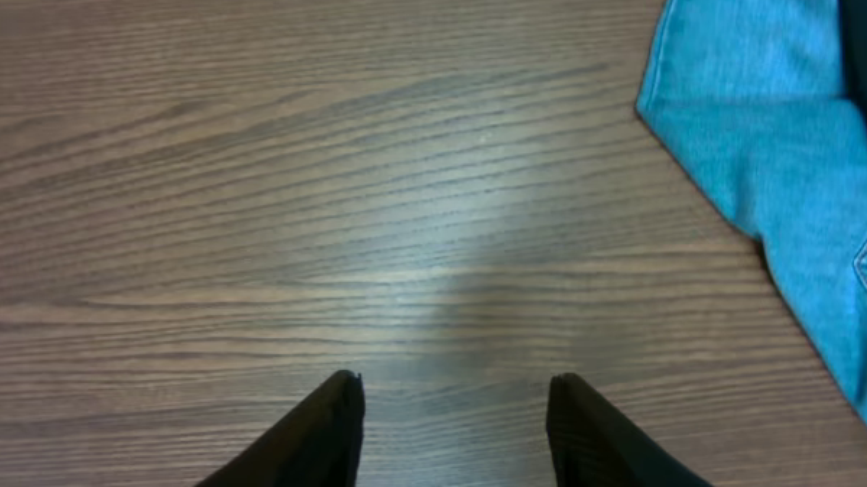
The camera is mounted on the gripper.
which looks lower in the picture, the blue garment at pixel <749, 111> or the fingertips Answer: the fingertips
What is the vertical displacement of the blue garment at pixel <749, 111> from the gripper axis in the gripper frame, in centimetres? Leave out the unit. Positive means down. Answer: -1.7
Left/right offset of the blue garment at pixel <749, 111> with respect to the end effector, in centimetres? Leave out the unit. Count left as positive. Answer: -17.5
